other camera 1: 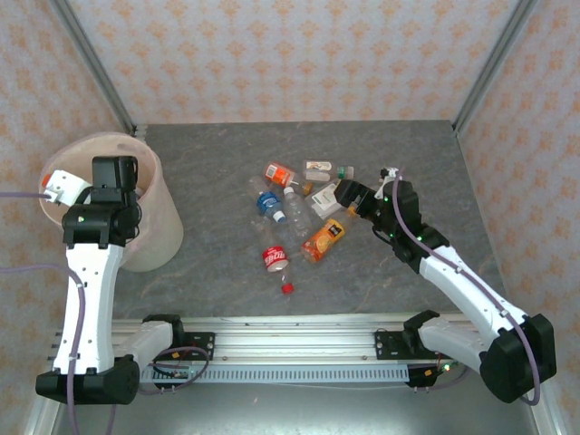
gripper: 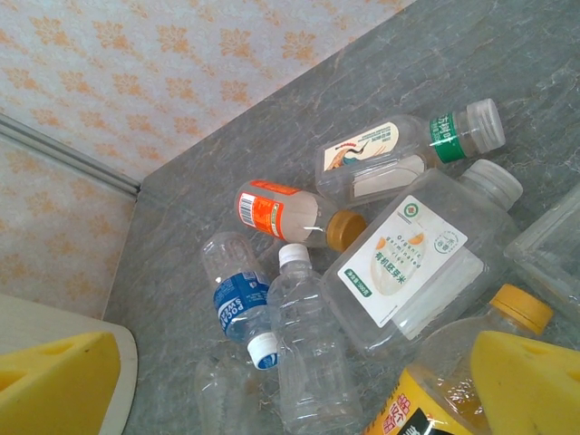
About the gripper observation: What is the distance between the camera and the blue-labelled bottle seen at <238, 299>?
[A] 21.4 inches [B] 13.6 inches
B
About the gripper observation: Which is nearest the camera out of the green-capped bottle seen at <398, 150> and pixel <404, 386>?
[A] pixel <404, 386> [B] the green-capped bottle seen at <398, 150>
A
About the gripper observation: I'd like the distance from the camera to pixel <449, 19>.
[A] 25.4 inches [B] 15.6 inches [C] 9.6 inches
B
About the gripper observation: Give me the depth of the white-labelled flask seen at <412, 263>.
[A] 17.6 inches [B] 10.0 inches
B
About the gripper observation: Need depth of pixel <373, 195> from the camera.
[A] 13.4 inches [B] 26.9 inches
A
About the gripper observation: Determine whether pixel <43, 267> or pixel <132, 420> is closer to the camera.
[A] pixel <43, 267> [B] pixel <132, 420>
B
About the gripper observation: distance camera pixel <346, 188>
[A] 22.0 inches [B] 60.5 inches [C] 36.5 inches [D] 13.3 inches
D
